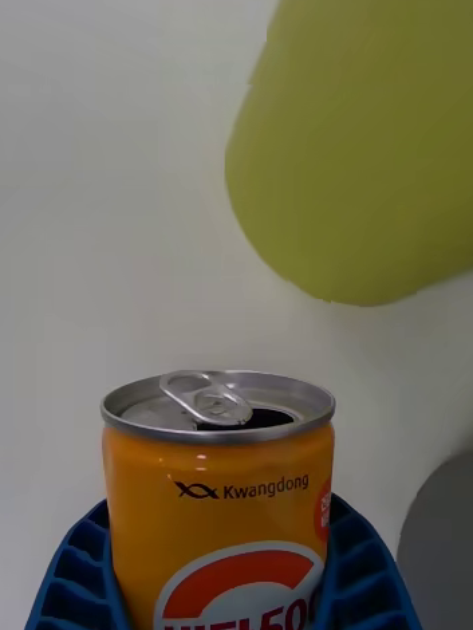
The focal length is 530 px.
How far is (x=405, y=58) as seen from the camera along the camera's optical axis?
16.8 centimetres

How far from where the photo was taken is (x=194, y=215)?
0.988ft

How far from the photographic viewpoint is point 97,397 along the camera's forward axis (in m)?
0.25

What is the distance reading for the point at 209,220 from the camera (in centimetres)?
30.3

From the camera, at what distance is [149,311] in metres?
0.27

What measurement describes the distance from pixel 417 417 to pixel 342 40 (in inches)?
8.21

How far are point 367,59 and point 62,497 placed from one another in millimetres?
212

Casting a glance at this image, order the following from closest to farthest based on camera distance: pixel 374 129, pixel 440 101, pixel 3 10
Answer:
pixel 440 101 < pixel 374 129 < pixel 3 10

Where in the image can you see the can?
(216, 491)

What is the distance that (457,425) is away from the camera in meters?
0.32

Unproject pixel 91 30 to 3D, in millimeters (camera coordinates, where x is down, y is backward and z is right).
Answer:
(-170, -319, -87)

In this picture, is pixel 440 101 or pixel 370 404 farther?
pixel 370 404

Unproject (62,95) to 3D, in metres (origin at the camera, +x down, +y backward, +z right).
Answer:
(-0.123, -0.298, -0.098)

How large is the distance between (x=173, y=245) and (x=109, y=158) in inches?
2.41

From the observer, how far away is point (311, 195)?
24.3 centimetres

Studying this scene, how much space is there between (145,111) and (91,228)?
0.09 m

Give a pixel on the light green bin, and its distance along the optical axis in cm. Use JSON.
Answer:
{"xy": [397, 114], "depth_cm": 18.3}

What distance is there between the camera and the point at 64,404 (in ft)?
0.80
